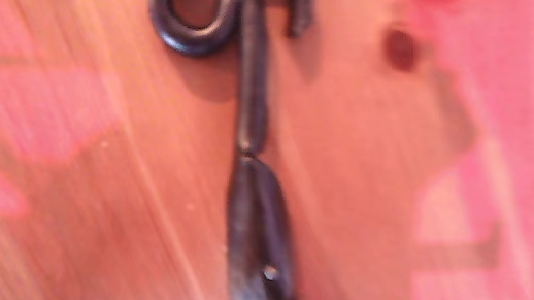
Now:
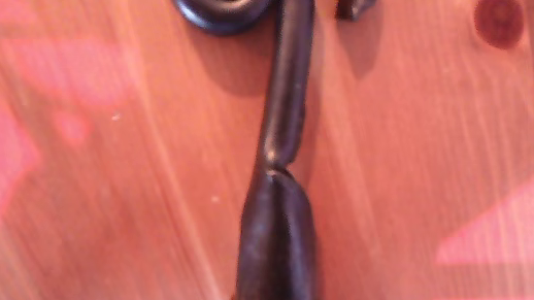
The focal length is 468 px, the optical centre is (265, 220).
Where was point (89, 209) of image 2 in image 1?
[85, 222]
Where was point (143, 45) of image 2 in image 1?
[125, 87]
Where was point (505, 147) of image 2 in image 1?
[420, 151]
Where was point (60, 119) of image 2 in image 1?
[59, 148]
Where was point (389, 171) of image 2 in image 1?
[329, 175]
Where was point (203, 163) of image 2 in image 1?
[178, 178]
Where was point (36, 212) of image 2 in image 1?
[40, 228]
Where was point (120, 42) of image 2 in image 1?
[105, 85]
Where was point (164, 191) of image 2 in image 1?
[147, 203]
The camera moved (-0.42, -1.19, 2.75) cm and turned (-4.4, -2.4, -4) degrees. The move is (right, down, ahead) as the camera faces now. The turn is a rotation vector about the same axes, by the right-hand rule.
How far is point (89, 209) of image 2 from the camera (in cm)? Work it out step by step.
In image 1: (85, 222)
Lens distortion: small
Corrected for the turn = (85, 222) rotated by (4.4, 2.4, 4) degrees = (108, 175)
Shift in y = 175 - 209 = -34 px
Pixels from centre = 175 - 220 = -45 px
Depth = (focal length * move down - pixels from centre * move ahead) / shift = (468 * (-1.19) - (-45) * 2.75) / (-34) = (-556.92 - (-123.75)) / (-34) = -433.17 / (-34) = 12.7 cm
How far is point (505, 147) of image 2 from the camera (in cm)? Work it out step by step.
In image 1: (420, 151)
Lens distortion: small
Corrected for the turn = (420, 151) rotated by (4.4, 2.4, 4) degrees = (450, 125)
Shift in x = 450 - 505 = -55 px
Pixels from centre = 450 - 265 = 185 px
Depth = (focal length * move right - pixels from centre * move ahead) / shift = (468 * (-0.42) - 185 * 2.75) / (-55) = (-196.56 - 508.75) / (-55) = -705.31 / (-55) = 12.8 cm
